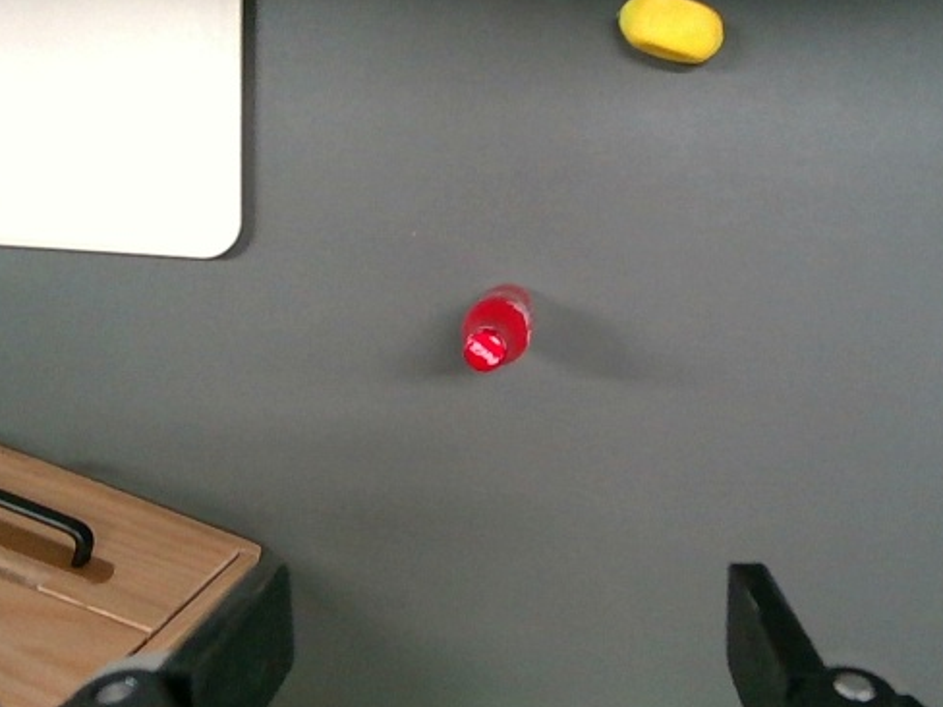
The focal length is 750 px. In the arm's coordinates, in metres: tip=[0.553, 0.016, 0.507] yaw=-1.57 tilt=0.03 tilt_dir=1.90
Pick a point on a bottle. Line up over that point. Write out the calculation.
Bottle: at (493, 329)
Where the gripper would land: (554, 302)
Offset right in the image ≈ -0.037 m
Offset up in the image ≈ 0.001 m
Image right, in the arm's axes = (cos(yaw), sin(yaw)) = (cos(-1.57), sin(-1.57)) = (0.001, -1.000)
Image up, in the arm's axes = (-sin(yaw), cos(yaw)) = (1.000, 0.001)
Move = offset right × image right + offset up × image up = -0.037 × (0.001, -1.000) + 0.001 × (1.000, 0.001) = (0.001, 0.037) m
New position = tip + move = (0.553, 0.016) + (0.001, 0.037) = (0.554, 0.053) m
Distance to move = √(0.001² + 0.037²) = 0.037 m
Lined up to begin with (within 0.02 m)? 0.037 ≥ 0.02, so no
